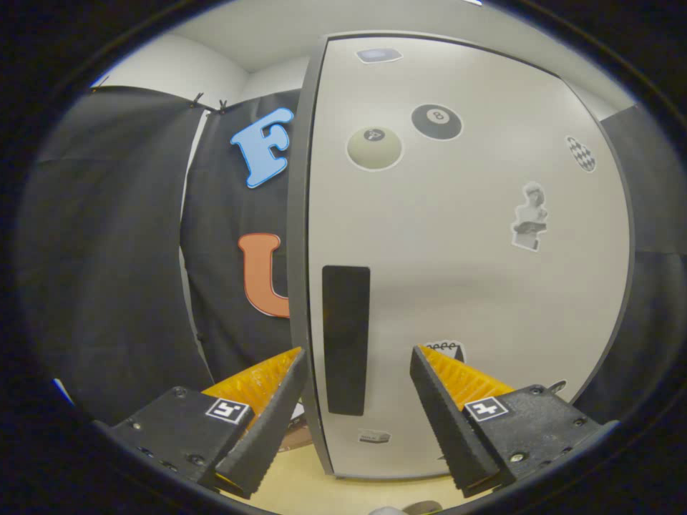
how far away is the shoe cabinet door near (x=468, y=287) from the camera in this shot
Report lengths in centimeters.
16.5
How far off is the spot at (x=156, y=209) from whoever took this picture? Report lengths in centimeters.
65.6
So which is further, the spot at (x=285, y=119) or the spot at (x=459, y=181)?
spot at (x=285, y=119)
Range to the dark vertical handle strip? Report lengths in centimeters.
17.7
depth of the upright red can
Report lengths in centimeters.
Not in view.
